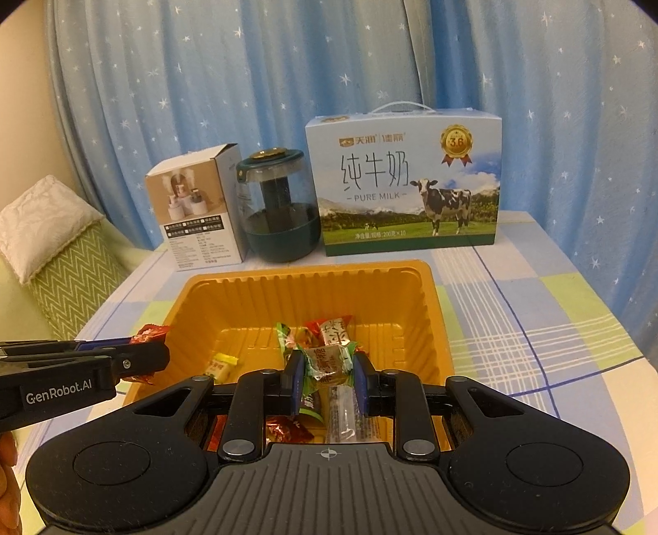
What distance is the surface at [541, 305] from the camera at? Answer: roughly 320 mm
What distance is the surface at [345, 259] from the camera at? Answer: roughly 469 mm
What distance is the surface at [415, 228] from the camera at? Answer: roughly 441 mm
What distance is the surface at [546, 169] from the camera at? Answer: roughly 487 mm
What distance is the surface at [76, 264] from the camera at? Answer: roughly 851 mm
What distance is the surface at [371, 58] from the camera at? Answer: roughly 441 mm
